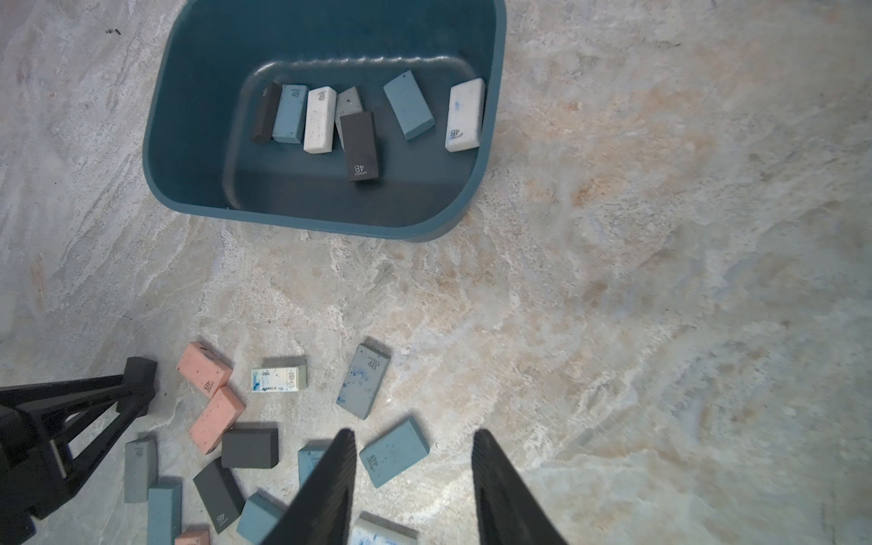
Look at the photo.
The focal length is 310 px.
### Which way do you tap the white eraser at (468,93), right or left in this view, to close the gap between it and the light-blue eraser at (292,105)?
Left.

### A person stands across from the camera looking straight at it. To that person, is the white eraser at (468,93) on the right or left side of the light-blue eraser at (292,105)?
Left.

